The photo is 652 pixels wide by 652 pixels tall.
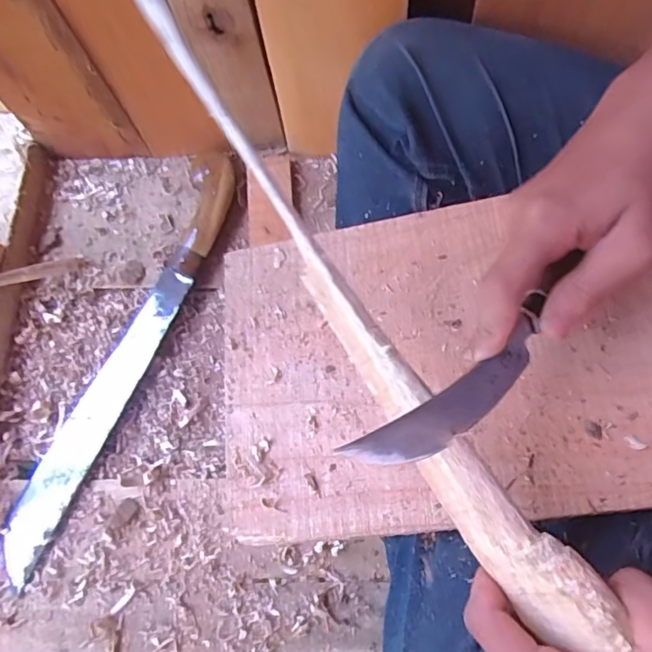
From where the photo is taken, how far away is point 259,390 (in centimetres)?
36.1

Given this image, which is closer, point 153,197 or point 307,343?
point 307,343

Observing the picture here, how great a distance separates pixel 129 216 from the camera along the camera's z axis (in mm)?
598

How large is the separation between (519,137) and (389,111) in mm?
92

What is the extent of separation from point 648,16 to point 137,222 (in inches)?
19.55

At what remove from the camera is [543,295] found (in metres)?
0.251

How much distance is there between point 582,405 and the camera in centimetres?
29.9

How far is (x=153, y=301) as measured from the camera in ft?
1.812

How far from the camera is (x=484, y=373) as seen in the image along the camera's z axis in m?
0.244

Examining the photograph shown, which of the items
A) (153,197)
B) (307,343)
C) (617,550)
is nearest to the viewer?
(617,550)

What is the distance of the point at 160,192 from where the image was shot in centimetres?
60.3

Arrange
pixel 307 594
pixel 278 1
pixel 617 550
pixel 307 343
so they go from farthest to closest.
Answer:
1. pixel 307 594
2. pixel 278 1
3. pixel 307 343
4. pixel 617 550

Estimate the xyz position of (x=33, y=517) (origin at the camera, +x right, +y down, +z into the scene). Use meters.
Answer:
(-0.252, 0.166, 0.503)

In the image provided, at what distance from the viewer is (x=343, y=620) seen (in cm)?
46.4

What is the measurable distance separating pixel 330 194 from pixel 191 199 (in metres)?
0.147

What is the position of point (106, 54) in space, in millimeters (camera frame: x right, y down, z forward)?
(-185, -233, 490)

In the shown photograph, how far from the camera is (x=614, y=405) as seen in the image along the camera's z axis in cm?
29.4

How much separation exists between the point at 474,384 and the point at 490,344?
19 millimetres

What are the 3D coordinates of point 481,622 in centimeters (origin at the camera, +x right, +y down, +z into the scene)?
(6.9, 13.0, 23.6)

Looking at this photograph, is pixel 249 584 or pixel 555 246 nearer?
pixel 555 246

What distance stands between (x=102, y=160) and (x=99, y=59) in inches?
5.83

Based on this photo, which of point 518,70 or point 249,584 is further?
point 249,584

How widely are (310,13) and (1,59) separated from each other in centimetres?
26.3
